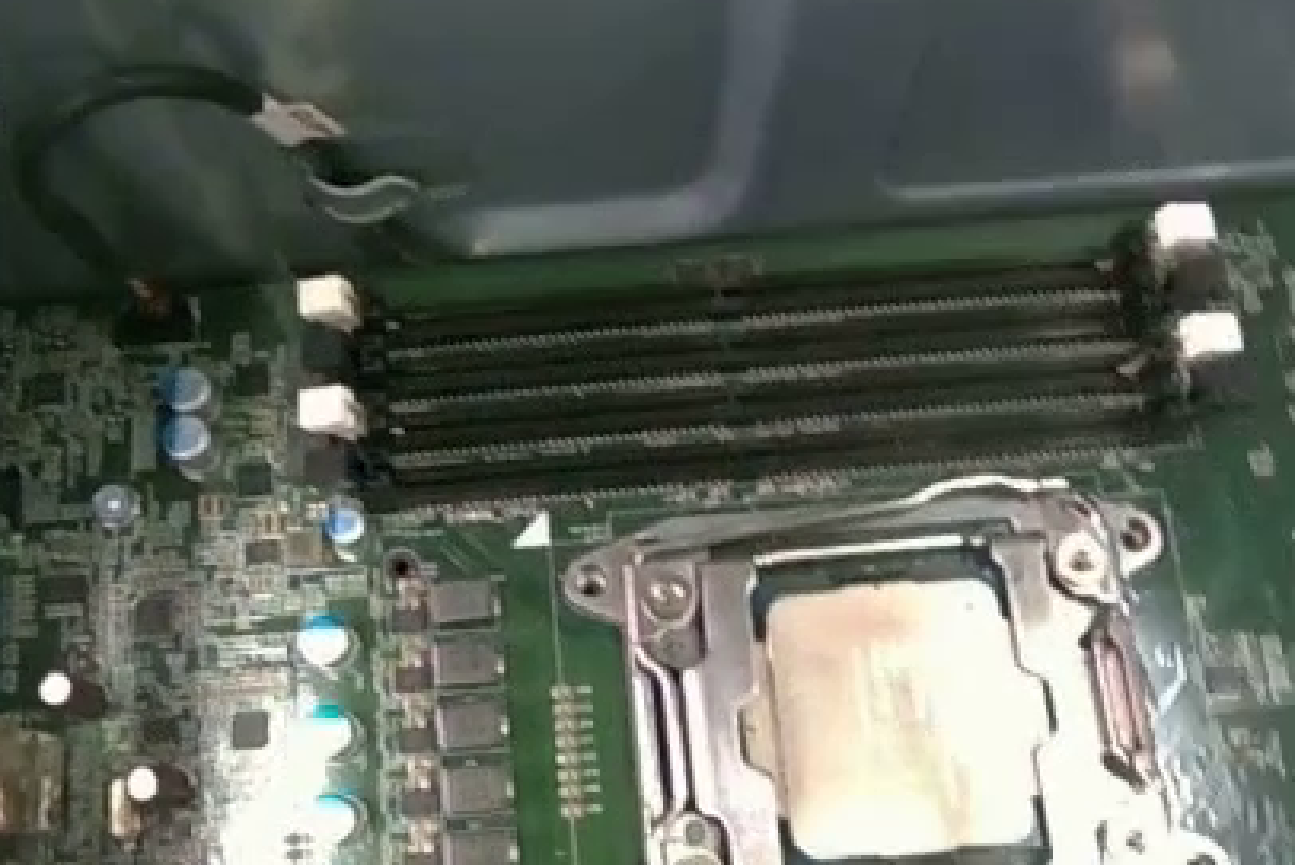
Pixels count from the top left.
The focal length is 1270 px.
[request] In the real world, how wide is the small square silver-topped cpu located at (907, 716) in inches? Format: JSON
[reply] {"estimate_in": 1.7}
